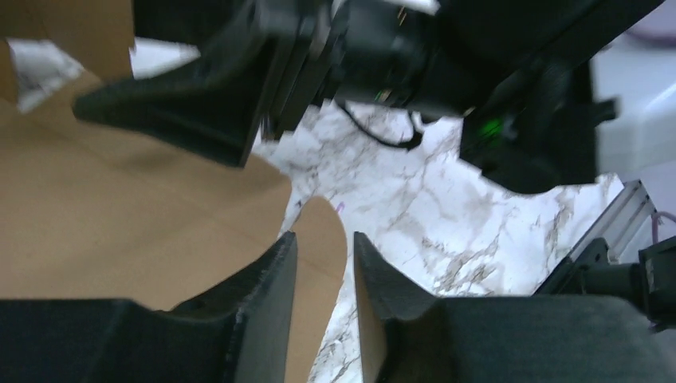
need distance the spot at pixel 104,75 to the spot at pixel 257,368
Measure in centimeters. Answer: 23.0 centimeters or so.
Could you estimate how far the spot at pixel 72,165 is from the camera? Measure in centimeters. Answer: Somewhere near 21.3 centimeters.
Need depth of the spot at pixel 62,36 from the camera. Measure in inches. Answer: It's roughly 7.9 inches from the lens.
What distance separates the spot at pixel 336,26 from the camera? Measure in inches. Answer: It's 4.8 inches away.
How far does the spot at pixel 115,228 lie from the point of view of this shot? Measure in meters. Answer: I'd say 0.216 meters.
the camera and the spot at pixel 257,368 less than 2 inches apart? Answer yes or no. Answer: no
